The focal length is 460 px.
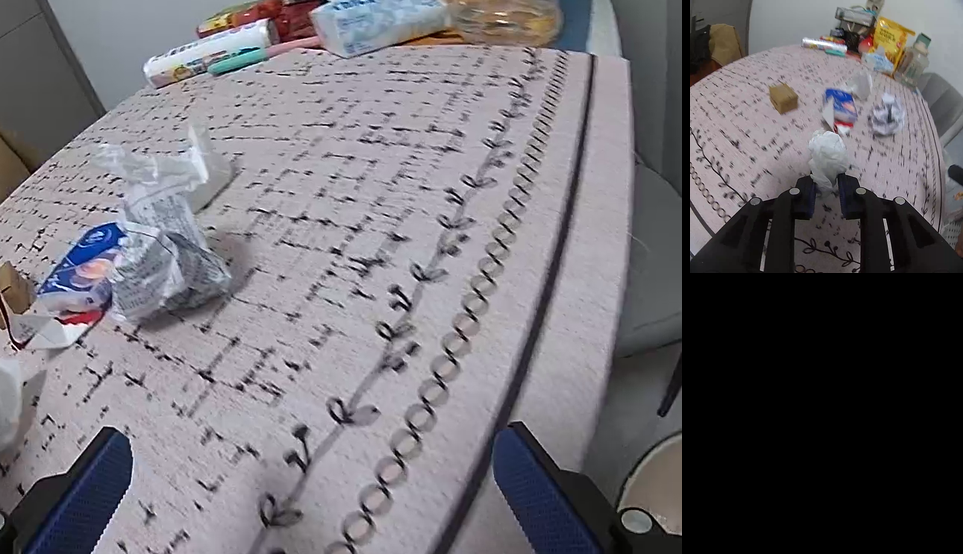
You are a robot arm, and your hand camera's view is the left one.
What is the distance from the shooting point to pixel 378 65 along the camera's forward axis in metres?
0.43

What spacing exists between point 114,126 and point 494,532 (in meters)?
0.63

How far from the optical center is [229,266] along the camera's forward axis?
0.26 metres

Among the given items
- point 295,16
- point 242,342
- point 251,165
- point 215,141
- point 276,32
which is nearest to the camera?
point 242,342

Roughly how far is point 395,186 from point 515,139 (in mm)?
92

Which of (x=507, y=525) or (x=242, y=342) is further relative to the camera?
(x=242, y=342)

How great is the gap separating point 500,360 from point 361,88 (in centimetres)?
30.4

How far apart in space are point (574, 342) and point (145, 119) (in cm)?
53.9

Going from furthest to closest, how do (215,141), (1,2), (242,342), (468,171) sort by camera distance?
(1,2)
(215,141)
(468,171)
(242,342)

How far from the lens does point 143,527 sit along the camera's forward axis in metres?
0.15

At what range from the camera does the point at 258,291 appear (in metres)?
0.24

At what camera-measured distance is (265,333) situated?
8.46 inches

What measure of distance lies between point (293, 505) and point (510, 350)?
0.340ft

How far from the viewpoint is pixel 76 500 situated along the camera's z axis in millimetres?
74

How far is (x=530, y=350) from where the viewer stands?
174mm

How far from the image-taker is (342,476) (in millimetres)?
156

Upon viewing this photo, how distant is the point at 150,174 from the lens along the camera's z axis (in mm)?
276

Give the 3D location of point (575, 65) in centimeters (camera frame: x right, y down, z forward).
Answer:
(21.5, -19.3, 34.6)

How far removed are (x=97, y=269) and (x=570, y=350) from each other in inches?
10.63

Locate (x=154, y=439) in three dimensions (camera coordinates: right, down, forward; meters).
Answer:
(-0.083, 0.073, 0.184)

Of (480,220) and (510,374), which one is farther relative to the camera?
(480,220)

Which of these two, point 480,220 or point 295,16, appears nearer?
point 480,220

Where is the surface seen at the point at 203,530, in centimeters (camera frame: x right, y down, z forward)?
(-5.1, 9.6, 15.0)
